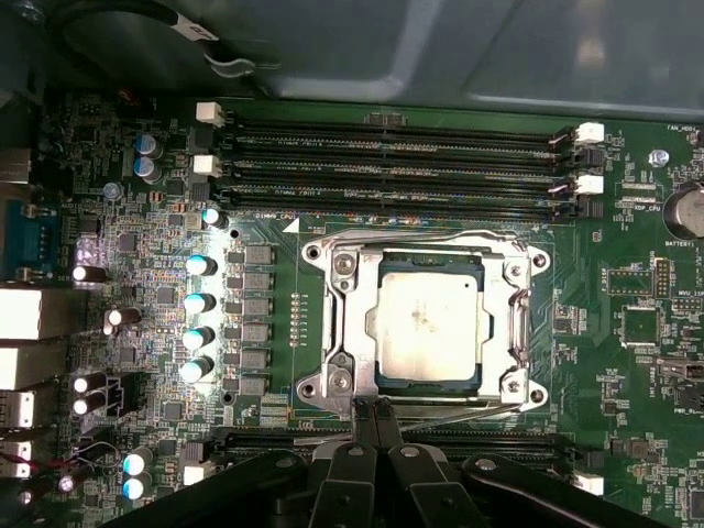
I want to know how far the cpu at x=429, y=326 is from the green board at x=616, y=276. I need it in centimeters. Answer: 8.7 cm
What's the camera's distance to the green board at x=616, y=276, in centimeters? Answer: 18.7 cm
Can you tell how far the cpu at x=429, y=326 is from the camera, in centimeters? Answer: 17.5 cm
